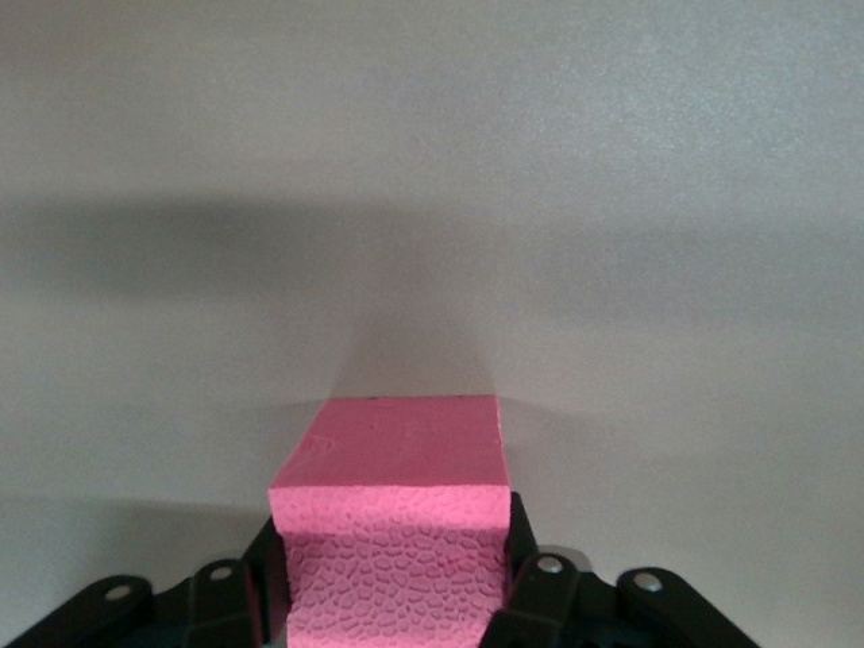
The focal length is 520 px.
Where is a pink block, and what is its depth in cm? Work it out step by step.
Position in the image: (392, 493)
Endpoints: (276, 525), (508, 521)
Size in pixels = √((508 - 276)² + (525 - 521)²) = 232 px
Actual size ≈ 5.6 cm
Depth = focal length · actual size / size in pixels = 520 · 5.6 / 232 = 12.6 cm
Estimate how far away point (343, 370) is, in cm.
17.2
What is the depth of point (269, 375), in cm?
17.3
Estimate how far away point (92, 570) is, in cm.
19.9
